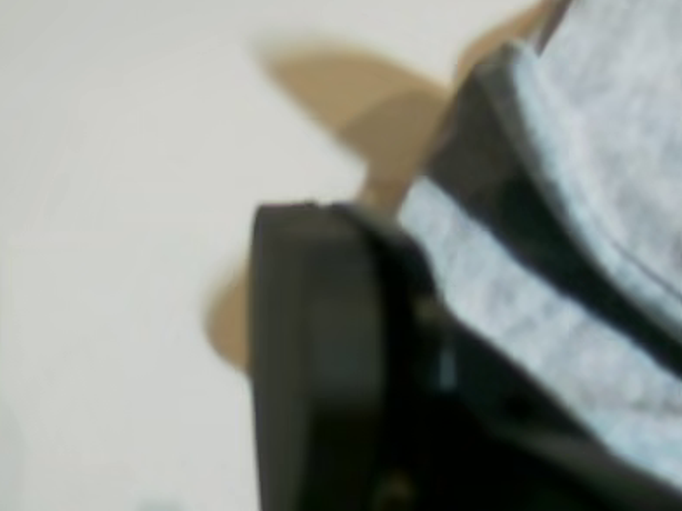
Let me check the distance from the spot at column 157, row 395 to the spot at column 668, row 28. Use meters. Round it. Answer: 0.17
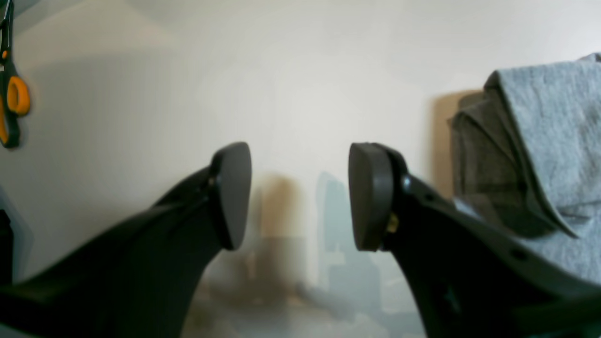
Let me check the distance from the spot at column 126, row 49 to the spot at column 419, row 34. Use meters. Round it. Answer: 0.25
